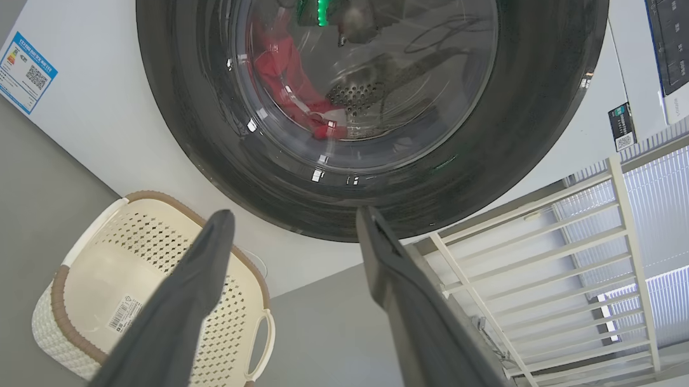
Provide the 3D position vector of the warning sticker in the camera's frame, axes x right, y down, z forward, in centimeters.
(-36.0, -11.1, 38.6)
